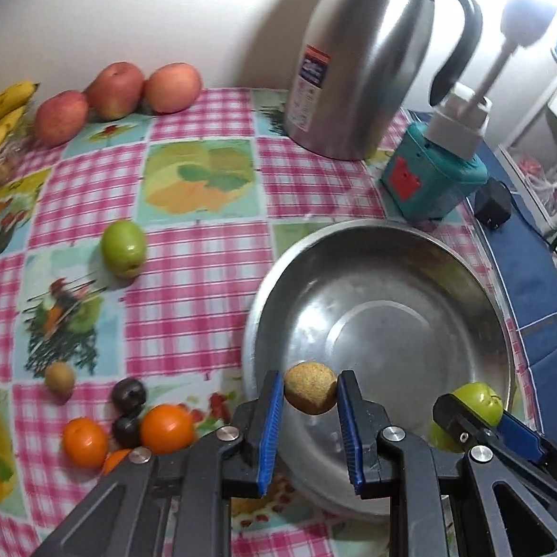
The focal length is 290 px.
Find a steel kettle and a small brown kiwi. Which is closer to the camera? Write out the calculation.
Steel kettle: at (353, 84), depth ≈ 21.6 cm
Small brown kiwi: at (310, 382), depth ≈ 11.9 cm
Compare the depths: 11.9 < 21.6
Closer: small brown kiwi
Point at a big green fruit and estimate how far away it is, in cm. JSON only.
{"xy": [123, 240], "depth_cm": 17.7}
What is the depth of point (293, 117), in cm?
27.7
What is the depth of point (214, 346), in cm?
20.0
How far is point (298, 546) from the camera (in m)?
0.155
